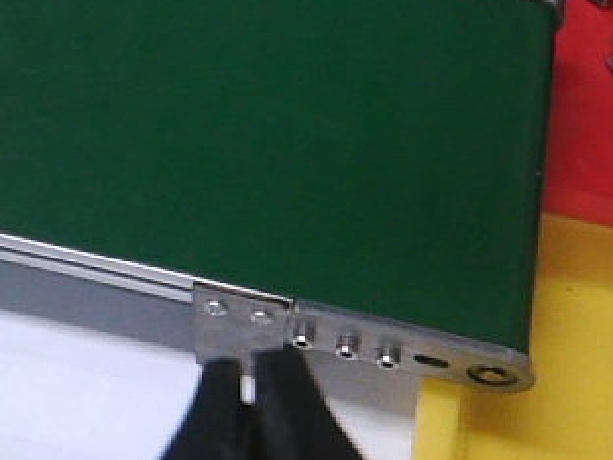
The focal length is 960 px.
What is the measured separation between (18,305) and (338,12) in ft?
0.565

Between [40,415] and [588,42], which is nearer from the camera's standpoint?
[40,415]

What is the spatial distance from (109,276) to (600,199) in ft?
0.638

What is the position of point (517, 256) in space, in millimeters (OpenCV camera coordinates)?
(70, 9, 331)

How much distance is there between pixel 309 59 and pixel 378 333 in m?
0.110

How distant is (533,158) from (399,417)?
11.0 centimetres

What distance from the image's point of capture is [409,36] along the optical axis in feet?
1.220

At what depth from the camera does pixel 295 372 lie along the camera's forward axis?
0.356 ft

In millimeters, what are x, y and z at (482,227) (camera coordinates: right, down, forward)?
(60, -1, 335)

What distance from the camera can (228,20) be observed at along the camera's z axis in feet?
1.210

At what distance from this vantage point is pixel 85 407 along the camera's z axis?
1.204 ft

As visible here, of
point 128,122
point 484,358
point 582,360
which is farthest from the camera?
point 582,360

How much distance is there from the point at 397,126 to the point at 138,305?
0.126 meters

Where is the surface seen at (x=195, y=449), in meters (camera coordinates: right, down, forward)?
(-0.010, 0.020, 0.091)

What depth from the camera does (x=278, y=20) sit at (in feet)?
1.216

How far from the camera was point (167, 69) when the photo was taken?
356mm

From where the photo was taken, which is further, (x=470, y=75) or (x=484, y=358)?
(x=470, y=75)

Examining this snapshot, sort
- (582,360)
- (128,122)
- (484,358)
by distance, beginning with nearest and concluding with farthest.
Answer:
(484,358) < (128,122) < (582,360)

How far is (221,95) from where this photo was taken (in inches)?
13.89

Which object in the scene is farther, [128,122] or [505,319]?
[128,122]

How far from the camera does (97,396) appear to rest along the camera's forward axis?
36.9 cm

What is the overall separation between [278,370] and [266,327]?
0.729 ft

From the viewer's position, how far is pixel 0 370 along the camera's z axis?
14.61 inches
